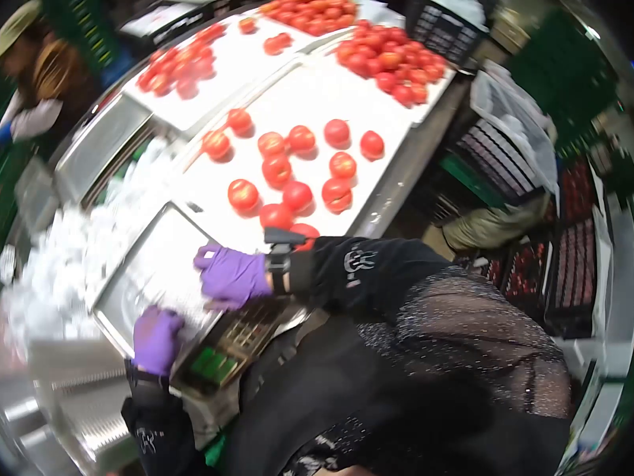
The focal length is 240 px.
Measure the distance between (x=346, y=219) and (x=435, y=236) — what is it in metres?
1.202

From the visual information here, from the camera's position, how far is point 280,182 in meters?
0.516

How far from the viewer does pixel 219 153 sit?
0.522m

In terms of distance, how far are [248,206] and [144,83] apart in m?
0.566

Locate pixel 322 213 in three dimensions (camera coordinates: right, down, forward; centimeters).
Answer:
(1.3, -5.6, 55.4)

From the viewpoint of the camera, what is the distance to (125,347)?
34.4cm

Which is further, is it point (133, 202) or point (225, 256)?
point (133, 202)

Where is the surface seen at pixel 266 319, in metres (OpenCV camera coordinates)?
(-0.104, 0.170, 0.479)

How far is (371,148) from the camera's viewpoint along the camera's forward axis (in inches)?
22.35

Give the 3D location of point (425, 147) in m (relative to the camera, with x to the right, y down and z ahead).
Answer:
(0.348, -0.285, 0.685)

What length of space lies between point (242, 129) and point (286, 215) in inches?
10.02

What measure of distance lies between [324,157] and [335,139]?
57 mm

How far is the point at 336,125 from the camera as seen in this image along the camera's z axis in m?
0.563

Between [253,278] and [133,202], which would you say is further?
[133,202]

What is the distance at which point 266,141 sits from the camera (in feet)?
1.742

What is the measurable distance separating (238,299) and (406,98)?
748 millimetres

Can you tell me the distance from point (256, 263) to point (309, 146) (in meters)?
0.328

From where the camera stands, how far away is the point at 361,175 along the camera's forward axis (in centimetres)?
59.0

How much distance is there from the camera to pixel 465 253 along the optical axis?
1.350 metres

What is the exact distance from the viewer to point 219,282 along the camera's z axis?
33.2 cm
